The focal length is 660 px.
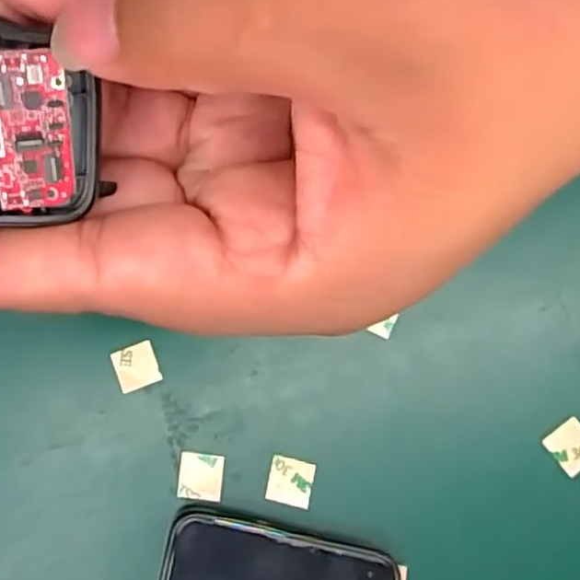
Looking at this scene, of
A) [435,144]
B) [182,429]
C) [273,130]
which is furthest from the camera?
[182,429]

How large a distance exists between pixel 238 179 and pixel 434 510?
17.4cm

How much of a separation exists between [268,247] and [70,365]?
5.91 inches

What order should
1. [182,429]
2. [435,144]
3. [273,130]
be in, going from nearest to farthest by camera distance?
[435,144], [273,130], [182,429]

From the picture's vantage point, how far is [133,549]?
23.6cm

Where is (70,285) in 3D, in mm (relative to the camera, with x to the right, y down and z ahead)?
(-41, -1, 118)

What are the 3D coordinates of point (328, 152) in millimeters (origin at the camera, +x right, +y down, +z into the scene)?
(6, -24, 113)

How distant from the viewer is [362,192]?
113 mm

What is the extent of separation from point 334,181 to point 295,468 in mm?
156

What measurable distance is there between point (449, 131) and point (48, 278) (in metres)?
0.07

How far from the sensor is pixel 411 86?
9.9 centimetres

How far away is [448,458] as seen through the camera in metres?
0.26

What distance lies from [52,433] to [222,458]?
0.06m

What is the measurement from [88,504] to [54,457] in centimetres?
2.1

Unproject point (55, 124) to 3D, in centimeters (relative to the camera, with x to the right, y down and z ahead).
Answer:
(-4.4, -3.1, 11.7)

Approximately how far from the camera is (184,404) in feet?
0.80

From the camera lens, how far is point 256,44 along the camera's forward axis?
0.09 m

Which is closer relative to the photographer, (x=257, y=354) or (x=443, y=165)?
(x=443, y=165)

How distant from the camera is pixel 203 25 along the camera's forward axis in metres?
0.09

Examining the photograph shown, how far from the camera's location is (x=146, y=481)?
0.24 m

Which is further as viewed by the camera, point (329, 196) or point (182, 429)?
point (182, 429)

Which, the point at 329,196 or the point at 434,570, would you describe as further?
the point at 434,570

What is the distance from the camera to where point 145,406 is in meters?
0.24
